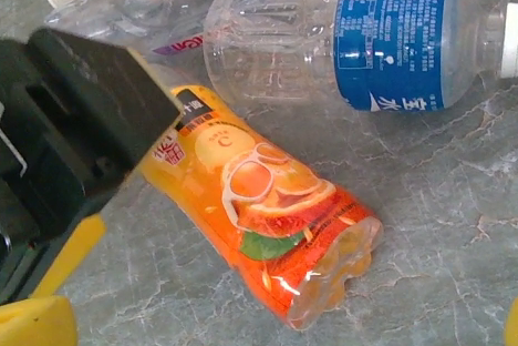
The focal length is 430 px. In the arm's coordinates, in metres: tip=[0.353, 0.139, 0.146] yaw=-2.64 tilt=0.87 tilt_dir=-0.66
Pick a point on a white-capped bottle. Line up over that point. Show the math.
White-capped bottle: at (373, 39)
Going straight down, the gripper lands at: (408, 305)
Offset right in the image ≈ 0.008 m, ignoring height (the point only appears left of the landing spot because of the viewpoint)
Offset up in the image ≈ 0.105 m
Image right, in the arm's axes = (cos(yaw), sin(yaw)) = (cos(-2.64), sin(-2.64)) = (-0.877, -0.481)
Image up, in the arm's axes = (-sin(yaw), cos(yaw)) = (0.481, -0.877)
Move = offset right * image right + offset up * image up = 0.008 * (-0.877, -0.481) + 0.105 * (0.481, -0.877) = (0.043, -0.096) m
New position = tip + move = (0.353, 0.139) + (0.043, -0.096) = (0.396, 0.043) m
Distance to move = sqrt(0.043^2 + (-0.096)^2) = 0.105 m
Already lined up (within 0.02 m)? 0.105 >= 0.02, so no
